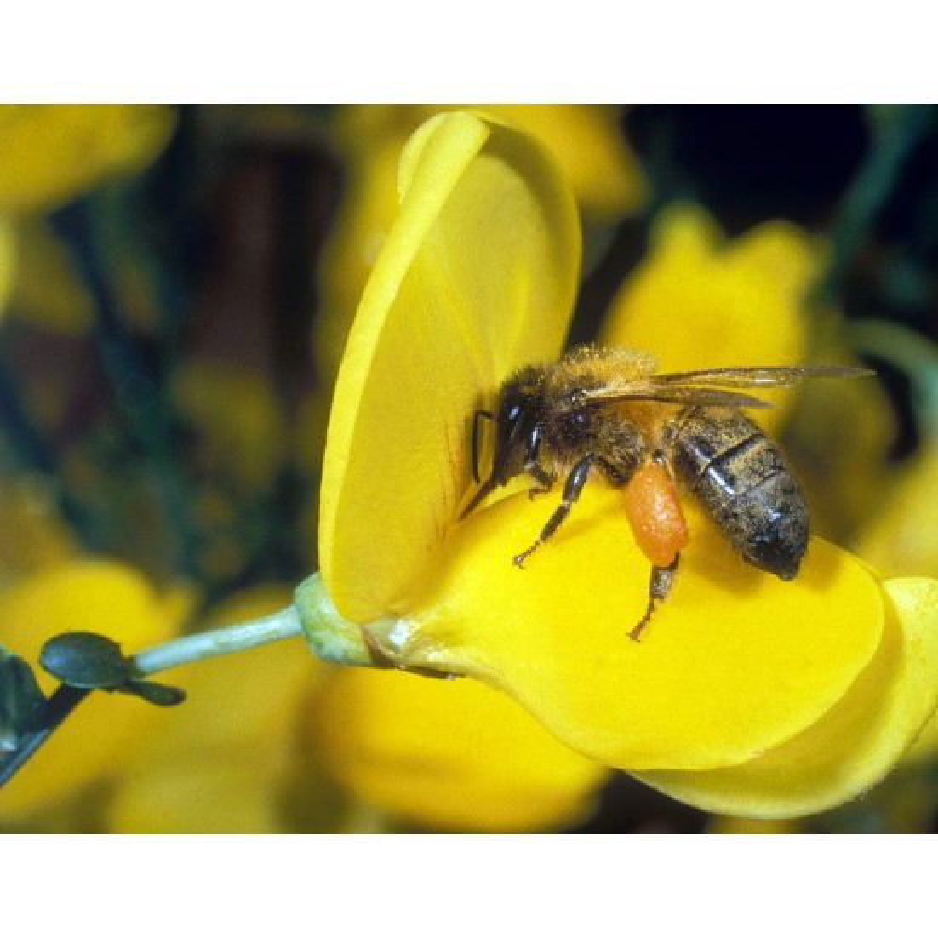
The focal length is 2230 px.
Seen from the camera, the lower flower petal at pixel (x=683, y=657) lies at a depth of eight centimetres.
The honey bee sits eight centimetres from the camera.
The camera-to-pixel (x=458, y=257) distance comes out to eight centimetres.
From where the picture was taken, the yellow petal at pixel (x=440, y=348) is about eight centimetres away.
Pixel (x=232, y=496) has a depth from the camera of ten centimetres.
